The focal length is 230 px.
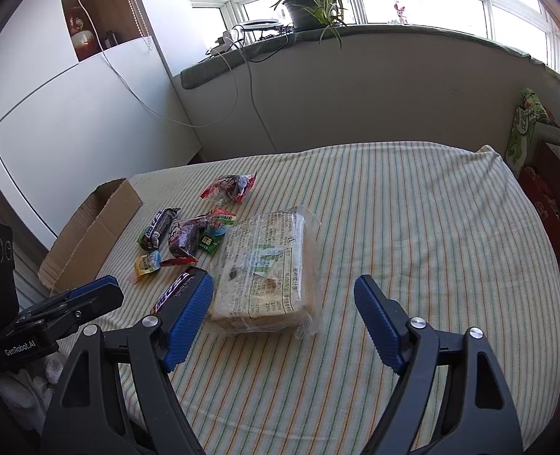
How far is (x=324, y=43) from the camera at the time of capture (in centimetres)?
43.1

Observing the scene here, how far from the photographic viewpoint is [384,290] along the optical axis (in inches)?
6.52

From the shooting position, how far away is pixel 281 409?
124 mm

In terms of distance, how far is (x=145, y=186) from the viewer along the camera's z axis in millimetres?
435

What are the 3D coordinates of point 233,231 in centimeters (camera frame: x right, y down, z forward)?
(-4.7, 0.4, 22.3)

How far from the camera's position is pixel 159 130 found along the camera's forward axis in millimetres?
611

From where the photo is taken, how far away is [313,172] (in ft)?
0.96

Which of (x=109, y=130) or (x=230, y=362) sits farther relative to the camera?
(x=109, y=130)

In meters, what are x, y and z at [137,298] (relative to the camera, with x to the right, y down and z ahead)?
(-0.176, 0.090, 0.227)

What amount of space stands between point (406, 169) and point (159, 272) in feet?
1.11

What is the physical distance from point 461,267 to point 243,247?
0.659 feet

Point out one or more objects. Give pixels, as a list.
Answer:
- big clear-wrapped bread pack (266,268)

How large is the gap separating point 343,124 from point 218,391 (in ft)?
2.22

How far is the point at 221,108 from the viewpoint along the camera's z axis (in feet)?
2.16

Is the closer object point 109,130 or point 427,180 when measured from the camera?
point 427,180

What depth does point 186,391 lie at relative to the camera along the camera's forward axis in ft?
0.47

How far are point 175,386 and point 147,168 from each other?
2.086 ft

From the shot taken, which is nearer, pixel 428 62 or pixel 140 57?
pixel 428 62
